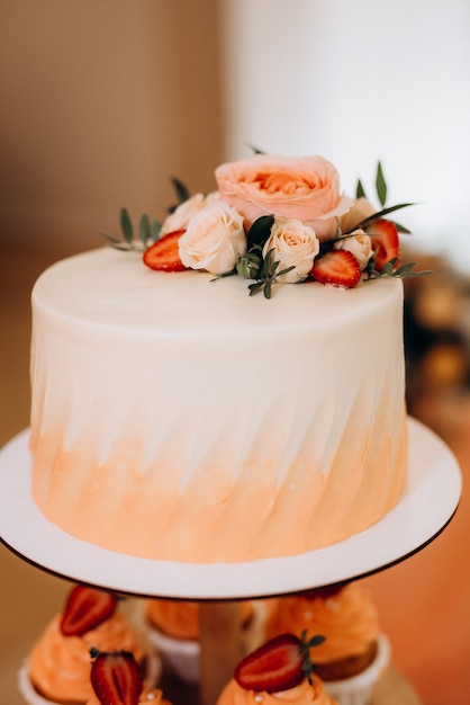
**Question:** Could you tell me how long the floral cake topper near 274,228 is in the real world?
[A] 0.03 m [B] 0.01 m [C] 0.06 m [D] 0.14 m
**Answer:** [D] 0.14 m

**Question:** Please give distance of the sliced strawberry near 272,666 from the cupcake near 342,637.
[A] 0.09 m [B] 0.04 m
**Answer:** [A] 0.09 m

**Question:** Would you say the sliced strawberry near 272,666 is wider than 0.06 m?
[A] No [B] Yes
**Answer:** [A] No

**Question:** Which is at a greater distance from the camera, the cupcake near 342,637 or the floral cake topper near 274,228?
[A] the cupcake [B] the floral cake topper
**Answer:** [A] the cupcake

